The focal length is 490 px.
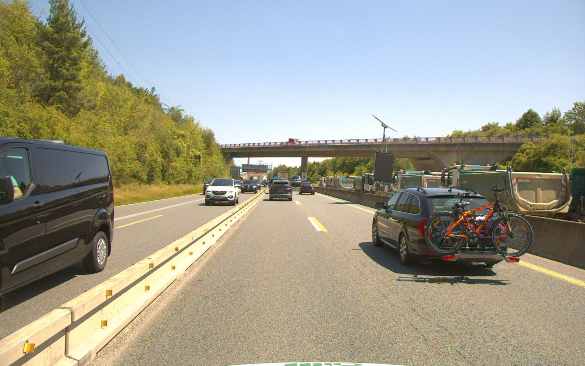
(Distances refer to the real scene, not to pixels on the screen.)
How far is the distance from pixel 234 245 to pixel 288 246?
4.34 feet

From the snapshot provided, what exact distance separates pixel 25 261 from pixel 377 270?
5.38m

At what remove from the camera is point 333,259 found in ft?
32.6

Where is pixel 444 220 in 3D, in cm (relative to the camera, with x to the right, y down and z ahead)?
(226, 59, 754)

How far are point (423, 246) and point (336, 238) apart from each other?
19.1 ft

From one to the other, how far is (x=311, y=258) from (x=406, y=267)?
190cm

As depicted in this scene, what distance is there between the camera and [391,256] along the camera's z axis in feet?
34.0

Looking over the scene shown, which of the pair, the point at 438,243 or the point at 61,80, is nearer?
the point at 438,243

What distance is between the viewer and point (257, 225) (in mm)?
16915

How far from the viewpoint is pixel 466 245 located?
732cm

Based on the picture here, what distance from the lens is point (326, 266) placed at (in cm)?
895

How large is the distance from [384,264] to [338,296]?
287 centimetres

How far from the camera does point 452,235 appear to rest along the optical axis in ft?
24.7

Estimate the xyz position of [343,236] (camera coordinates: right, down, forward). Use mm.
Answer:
(1306, 1534, 13969)

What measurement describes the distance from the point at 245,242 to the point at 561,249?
23.7ft

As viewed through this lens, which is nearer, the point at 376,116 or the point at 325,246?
the point at 325,246

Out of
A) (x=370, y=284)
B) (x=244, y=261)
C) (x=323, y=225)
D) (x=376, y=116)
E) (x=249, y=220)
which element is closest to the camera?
(x=370, y=284)

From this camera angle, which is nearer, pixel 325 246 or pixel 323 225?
pixel 325 246

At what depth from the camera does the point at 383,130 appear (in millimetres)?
37176

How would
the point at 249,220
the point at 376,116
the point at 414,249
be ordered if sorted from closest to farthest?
the point at 414,249, the point at 249,220, the point at 376,116

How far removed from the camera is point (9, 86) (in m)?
28.2

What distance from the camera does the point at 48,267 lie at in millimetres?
6336

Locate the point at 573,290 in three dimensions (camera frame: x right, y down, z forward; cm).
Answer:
(416, 158, 739)
